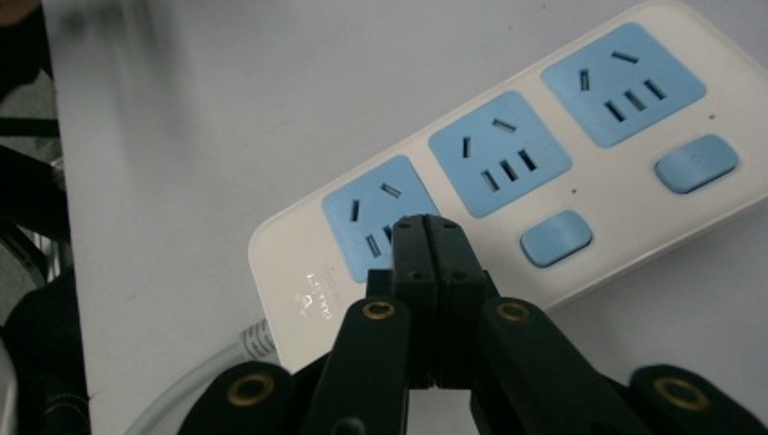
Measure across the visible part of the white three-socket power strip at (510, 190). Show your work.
Actual size ≈ 6.8 cm
Endpoints: (466, 106), (566, 297)
Size in pixels = sqrt((566 - 466)^2 + (297 - 106)^2) = 216 px
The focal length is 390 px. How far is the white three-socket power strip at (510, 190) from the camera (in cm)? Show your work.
Depth = focal length * actual size / size in pixels = 390 * 6.8 / 216 = 12.3 cm
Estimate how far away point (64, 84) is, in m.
0.264
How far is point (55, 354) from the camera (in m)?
0.315
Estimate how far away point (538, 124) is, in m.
0.122
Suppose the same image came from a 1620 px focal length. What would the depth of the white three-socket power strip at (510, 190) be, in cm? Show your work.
Depth = focal length * actual size / size in pixels = 1620 * 6.8 / 216 = 51.0 cm
